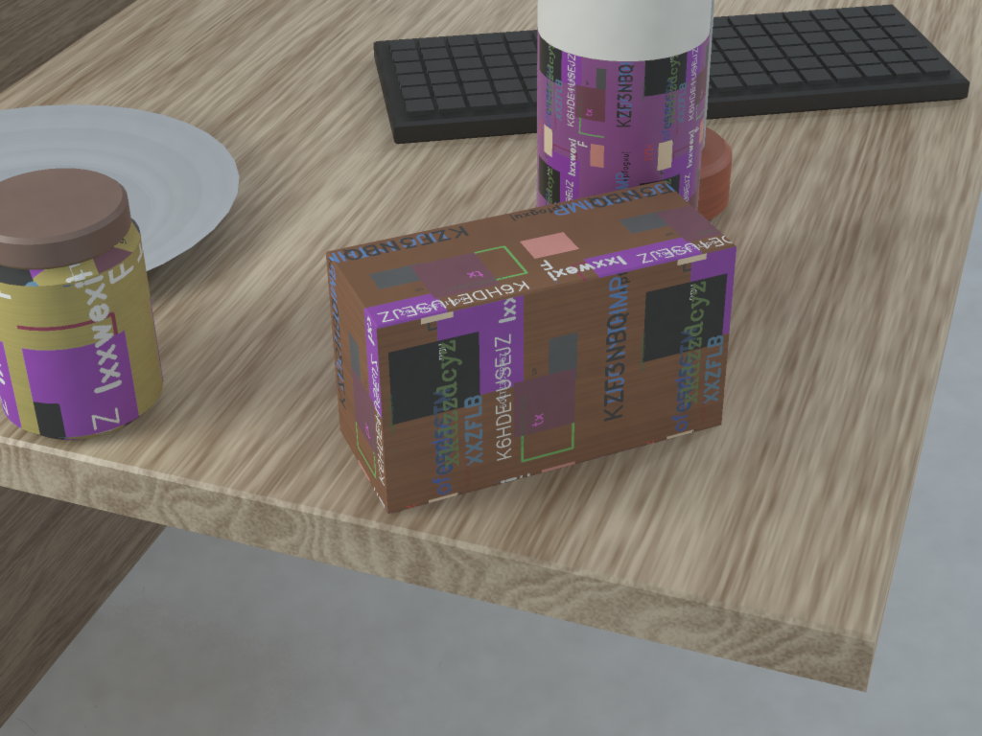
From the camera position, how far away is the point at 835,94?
97.2 cm

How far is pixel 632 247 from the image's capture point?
0.655 metres

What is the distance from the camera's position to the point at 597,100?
2.243 feet

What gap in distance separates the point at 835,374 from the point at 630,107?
0.163 meters

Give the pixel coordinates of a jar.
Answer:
(74, 307)

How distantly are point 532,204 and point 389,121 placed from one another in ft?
0.435

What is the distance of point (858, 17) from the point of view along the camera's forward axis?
1061 mm

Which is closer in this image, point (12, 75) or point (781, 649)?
point (781, 649)

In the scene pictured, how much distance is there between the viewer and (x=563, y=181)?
2.347ft

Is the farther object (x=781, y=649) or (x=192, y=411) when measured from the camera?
(x=192, y=411)

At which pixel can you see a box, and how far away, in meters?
(529,341), 0.640 meters

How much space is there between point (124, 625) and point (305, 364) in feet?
2.918

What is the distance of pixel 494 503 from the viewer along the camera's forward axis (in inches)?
26.17

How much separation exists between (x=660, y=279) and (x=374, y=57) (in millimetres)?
457

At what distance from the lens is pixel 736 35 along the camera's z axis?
3.396 feet

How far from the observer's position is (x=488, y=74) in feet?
3.269

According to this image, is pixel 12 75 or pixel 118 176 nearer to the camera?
pixel 118 176

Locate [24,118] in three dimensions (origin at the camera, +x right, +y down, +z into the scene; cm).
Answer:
(-27.7, -14.9, 94.4)

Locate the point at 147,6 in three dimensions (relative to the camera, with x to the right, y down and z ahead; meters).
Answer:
(-0.246, -0.259, 1.138)
